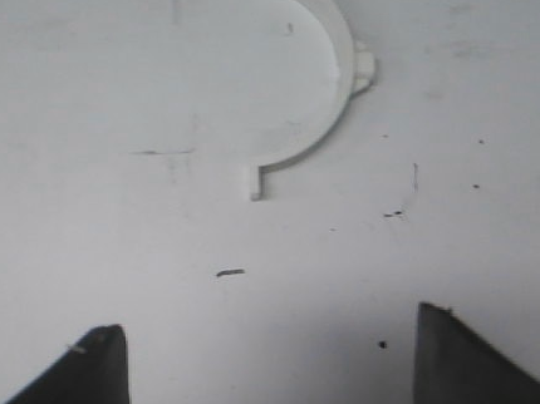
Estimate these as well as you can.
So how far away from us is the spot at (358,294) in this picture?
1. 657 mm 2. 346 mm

2

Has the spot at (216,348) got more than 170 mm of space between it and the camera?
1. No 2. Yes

2

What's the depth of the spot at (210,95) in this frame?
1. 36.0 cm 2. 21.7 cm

1

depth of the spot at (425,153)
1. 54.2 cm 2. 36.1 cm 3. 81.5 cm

2

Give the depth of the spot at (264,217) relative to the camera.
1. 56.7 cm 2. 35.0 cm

2

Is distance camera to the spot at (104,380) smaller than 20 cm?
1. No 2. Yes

2

